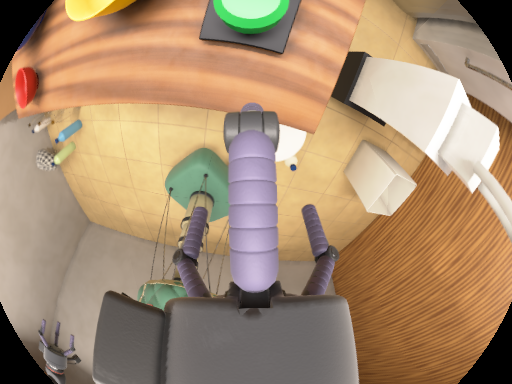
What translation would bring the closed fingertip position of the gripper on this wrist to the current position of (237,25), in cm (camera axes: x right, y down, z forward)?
(-1.4, -13.4, -4.2)

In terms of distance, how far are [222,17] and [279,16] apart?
0.048 m

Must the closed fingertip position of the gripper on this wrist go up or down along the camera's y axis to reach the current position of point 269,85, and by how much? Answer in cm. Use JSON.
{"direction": "up", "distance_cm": 11.7}

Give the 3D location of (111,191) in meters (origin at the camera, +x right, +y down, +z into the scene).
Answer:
(-1.522, -0.005, 1.306)

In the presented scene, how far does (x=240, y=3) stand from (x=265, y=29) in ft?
0.125

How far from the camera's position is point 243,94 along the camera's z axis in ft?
0.570

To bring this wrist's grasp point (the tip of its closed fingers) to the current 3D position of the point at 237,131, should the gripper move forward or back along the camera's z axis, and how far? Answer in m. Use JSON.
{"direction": "back", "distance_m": 0.088}

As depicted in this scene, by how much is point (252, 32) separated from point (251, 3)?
0.036 meters

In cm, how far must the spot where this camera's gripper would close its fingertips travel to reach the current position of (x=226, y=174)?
97.4

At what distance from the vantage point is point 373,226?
1688 millimetres

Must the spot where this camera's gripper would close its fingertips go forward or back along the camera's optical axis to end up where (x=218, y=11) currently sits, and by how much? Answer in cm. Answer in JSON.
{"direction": "back", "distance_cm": 5.4}

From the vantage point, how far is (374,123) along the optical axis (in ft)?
2.998

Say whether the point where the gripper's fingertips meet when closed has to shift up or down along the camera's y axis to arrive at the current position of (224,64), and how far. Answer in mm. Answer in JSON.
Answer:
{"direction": "up", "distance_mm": 137}

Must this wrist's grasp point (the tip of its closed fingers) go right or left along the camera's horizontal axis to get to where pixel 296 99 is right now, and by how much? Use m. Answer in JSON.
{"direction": "right", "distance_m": 0.050}

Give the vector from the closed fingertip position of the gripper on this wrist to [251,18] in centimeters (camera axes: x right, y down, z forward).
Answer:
(-0.2, -13.3, -5.0)

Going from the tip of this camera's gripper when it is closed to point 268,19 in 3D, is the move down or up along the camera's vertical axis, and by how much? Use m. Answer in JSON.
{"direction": "up", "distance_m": 0.136}

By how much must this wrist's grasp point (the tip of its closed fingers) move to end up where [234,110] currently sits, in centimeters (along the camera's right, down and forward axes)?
(-2.5, -9.4, 5.4)

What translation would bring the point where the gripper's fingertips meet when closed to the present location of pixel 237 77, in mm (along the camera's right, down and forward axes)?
(-19, -124, 26)

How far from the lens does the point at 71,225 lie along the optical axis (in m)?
1.269

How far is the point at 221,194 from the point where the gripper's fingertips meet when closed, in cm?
97.9
